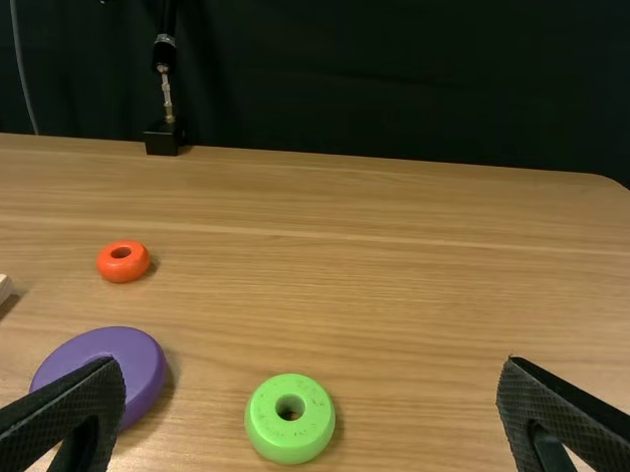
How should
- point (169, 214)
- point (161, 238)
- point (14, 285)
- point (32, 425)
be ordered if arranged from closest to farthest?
point (32, 425), point (14, 285), point (161, 238), point (169, 214)

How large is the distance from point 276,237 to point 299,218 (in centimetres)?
4.8

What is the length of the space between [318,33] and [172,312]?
0.46 meters

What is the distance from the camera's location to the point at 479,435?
0.798ft

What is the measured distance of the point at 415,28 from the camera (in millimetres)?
558

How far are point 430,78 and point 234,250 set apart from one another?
41.0cm

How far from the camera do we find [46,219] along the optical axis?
0.41 meters

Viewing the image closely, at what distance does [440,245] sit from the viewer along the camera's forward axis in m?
0.42

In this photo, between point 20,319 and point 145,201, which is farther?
point 145,201

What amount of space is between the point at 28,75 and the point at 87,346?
0.56m

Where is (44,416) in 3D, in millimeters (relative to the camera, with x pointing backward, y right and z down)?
(-68, -48, 32)

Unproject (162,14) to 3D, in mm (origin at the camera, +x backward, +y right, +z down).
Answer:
(-543, -216, -314)

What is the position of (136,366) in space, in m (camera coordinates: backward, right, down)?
(-0.242, -0.113, 0.082)

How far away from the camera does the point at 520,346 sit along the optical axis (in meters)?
0.31

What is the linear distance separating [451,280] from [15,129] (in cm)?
72.6

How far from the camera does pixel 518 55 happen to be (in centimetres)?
56.5

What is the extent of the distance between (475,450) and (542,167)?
21.65 inches

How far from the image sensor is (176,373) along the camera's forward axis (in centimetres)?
26.5

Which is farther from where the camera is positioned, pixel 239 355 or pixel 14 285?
pixel 14 285

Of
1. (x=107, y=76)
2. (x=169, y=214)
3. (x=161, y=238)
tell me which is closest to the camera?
(x=161, y=238)

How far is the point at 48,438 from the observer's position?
0.227 ft

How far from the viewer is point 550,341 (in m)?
0.32

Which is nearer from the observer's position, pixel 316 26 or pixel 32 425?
pixel 32 425
